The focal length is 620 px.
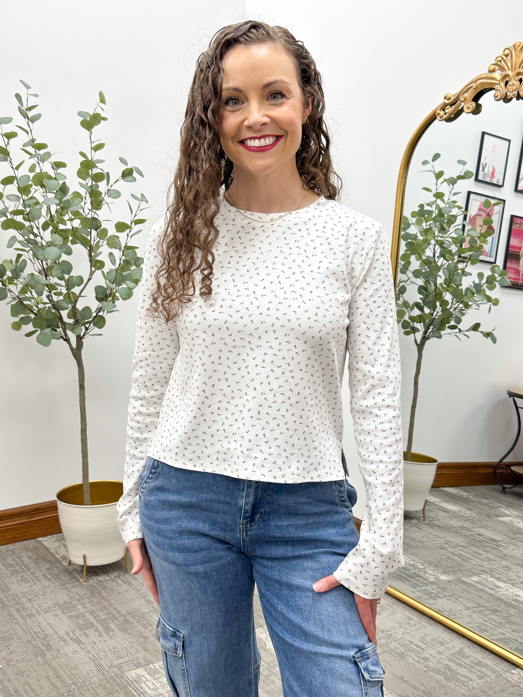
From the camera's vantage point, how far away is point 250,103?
3.29 feet

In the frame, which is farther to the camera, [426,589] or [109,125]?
[109,125]

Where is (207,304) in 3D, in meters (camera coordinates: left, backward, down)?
(0.09, -1.01, -0.07)

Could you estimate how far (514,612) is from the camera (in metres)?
2.04

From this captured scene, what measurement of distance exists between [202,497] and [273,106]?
638 mm

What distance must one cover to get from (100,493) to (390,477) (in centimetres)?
205

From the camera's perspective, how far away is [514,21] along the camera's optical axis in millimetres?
2008

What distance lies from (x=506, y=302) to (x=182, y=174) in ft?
4.58

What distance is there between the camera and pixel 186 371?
1055 millimetres

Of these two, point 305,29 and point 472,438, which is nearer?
point 472,438

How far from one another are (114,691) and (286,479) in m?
1.24

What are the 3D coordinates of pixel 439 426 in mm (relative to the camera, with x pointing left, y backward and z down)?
(-679, -2371, 296)

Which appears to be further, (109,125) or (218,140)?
(109,125)

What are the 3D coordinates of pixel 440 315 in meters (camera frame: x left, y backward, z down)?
(-0.67, -2.31, -0.12)

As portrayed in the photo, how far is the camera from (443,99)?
230 centimetres

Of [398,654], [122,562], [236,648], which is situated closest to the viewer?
[236,648]

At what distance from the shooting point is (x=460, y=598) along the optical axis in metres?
2.21

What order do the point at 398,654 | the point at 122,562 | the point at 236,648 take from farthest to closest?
the point at 122,562 > the point at 398,654 > the point at 236,648

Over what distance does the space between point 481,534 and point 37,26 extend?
8.89 ft

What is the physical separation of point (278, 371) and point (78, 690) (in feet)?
4.53

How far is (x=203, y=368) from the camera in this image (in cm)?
101

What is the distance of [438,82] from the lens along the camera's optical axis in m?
2.33

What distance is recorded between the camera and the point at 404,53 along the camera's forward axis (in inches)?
97.4
